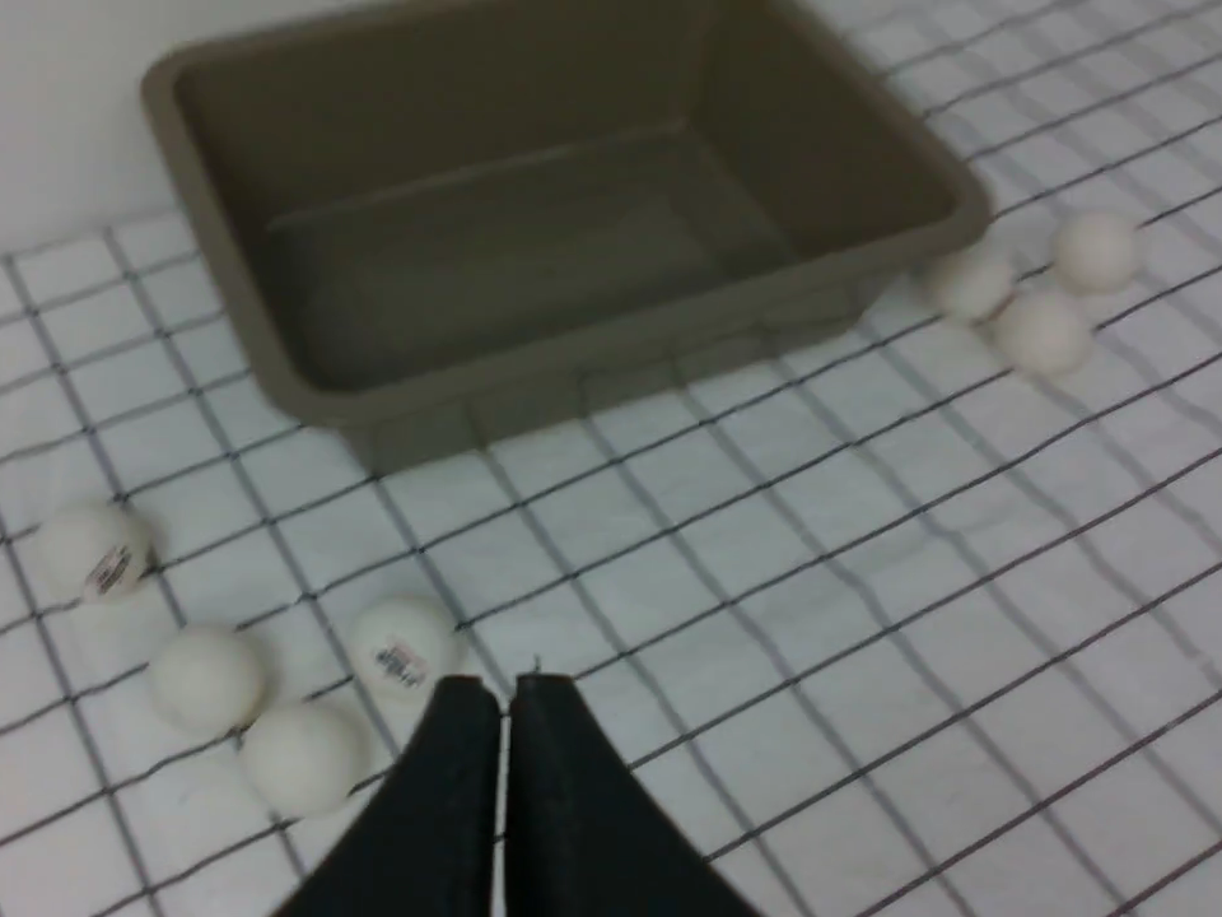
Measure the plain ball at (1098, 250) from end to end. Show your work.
True size ≈ 4.5 cm
Endpoints: (1098, 212), (1098, 293)
Size in the image = 293 - 212 = 81 px
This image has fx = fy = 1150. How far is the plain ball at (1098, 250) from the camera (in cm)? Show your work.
Depth = focal length * true size / size in the image = 1150 * 4.5 / 81 = 63.9 cm
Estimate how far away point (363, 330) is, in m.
0.56
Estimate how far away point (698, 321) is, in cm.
44.5
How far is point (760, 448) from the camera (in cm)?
53.2
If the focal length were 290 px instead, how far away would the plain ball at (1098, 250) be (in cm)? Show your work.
Depth = focal length * true size / size in the image = 290 * 4.5 / 81 = 16.1 cm
